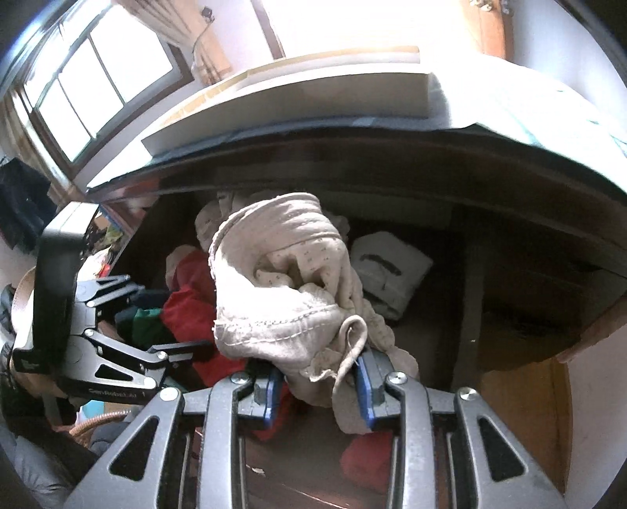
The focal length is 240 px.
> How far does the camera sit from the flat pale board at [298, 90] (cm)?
Roughly 12.8 centimeters from the viewpoint.
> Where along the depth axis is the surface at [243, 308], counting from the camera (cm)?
The depth is 9.0 centimeters.
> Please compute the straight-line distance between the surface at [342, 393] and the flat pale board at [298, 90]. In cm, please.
Around 17.7 centimeters, point to point.
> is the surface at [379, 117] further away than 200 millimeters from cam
Nope.
